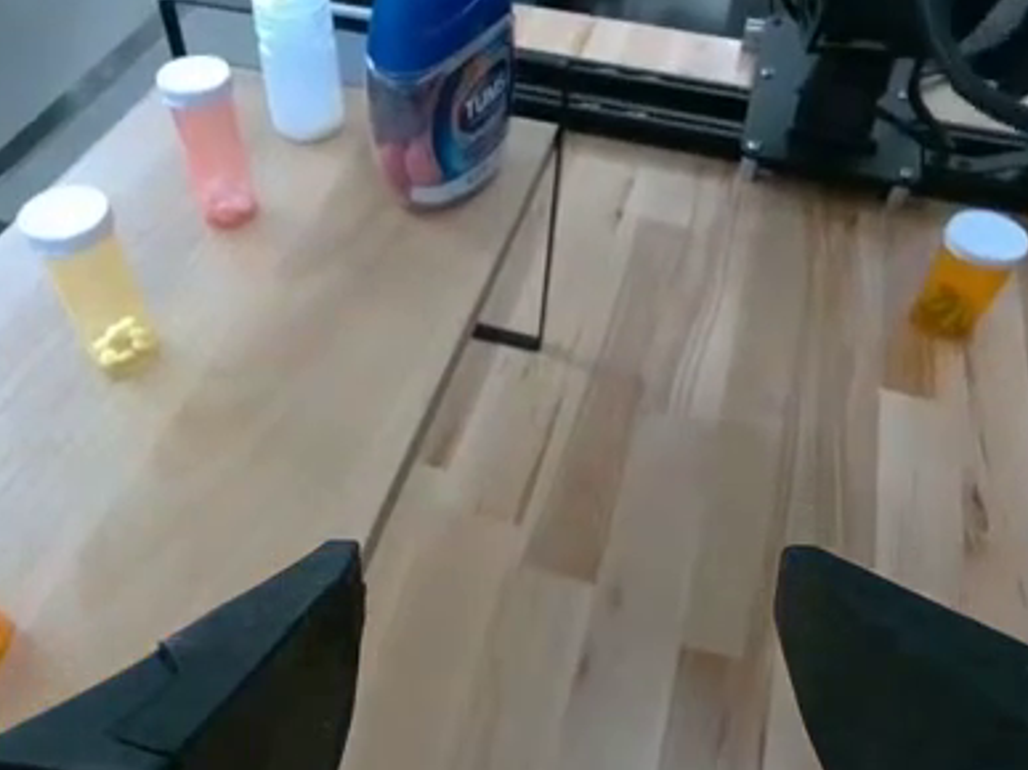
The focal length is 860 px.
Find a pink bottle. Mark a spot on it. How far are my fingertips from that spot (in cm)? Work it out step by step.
Where the fingertips would meet: pixel (590, 587), depth ~ 11.0 cm
Pink bottle: pixel (195, 80), depth ~ 31.5 cm
Ahead = object depth - fingertip depth = 31.5 - 11.0 = 20.5 cm
Right of the fingertips ~ -12.6 cm
Down from the fingertips ~ -15.0 cm
Straight-line distance = sqrt(ahead**2 + right**2 + down**2) = sqrt(20.5**2 + (-12.6)**2 + (-15.0)**2) = 28.4 cm
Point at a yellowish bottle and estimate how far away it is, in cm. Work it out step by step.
Position in the image: (65, 221)
Opposite edges: (50, 191), (144, 361)
Size in pixels = sqrt((144 - 50)**2 + (361 - 191)**2) = 194 px
Real size ~ 6.5 cm
Distance from the camera = focal length * real size / size in pixels = 860 * 6.5 / 194 = 28.8 cm
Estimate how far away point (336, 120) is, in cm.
39.3
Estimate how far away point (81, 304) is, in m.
0.28
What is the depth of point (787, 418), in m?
0.49
